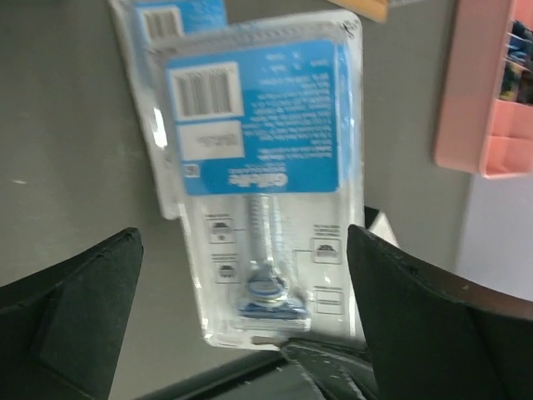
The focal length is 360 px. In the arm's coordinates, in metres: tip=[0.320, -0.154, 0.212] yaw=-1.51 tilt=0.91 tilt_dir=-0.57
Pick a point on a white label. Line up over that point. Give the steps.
White label: at (218, 139)
Spot straight below the gripper: (105, 180)
Error right in the picture ≈ 0.011 m
Error up in the picture ≈ 0.038 m
Picture right, in the arm's axes = (cos(yaw), sin(yaw)) = (cos(-1.51), sin(-1.51)) = (0.061, -0.998)
Picture up, in the arm's axes = (-sin(yaw), cos(yaw)) = (0.998, 0.061)
Move = error right × picture right + error up × picture up = 0.011 × (0.061, -0.998) + 0.038 × (0.998, 0.061) = (0.039, -0.009) m
Target = tip + move = (0.320, -0.154) + (0.039, -0.009) = (0.359, -0.163) m
Length of the move = √(0.039² + (-0.009)²) = 0.040 m
Lined up to begin with (within 0.02 m)? 0.040 ≥ 0.02, so no
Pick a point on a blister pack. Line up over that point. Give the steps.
Blister pack: at (259, 97)
Spot straight below the gripper: (105, 180)
Error right in the picture ≈ 0.023 m
Error up in the picture ≈ 0.057 m
Picture right, in the arm's axes = (cos(yaw), sin(yaw)) = (cos(-1.51), sin(-1.51)) = (0.061, -0.998)
Picture up, in the arm's axes = (-sin(yaw), cos(yaw)) = (0.998, 0.061)
Move = error right × picture right + error up × picture up = 0.023 × (0.061, -0.998) + 0.057 × (0.998, 0.061) = (0.058, -0.019) m
Target = tip + move = (0.320, -0.154) + (0.058, -0.019) = (0.378, -0.173) m
Length of the move = √(0.058² + (-0.019)²) = 0.061 m
Lined up to begin with (within 0.02 m)? 0.061 ≥ 0.02, so no
